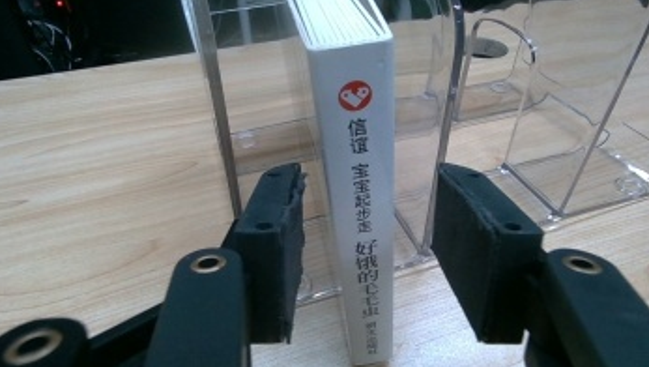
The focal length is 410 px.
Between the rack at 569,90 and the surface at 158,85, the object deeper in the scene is the surface at 158,85.
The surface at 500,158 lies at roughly 259 millimeters from the camera.
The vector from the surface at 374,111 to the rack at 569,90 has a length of 156 millimeters.
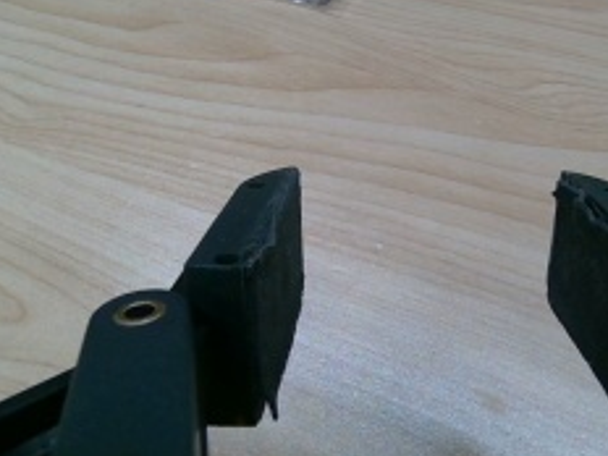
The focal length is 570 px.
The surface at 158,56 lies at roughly 225 millimeters from the camera.
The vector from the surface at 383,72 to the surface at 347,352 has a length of 119 millimeters.
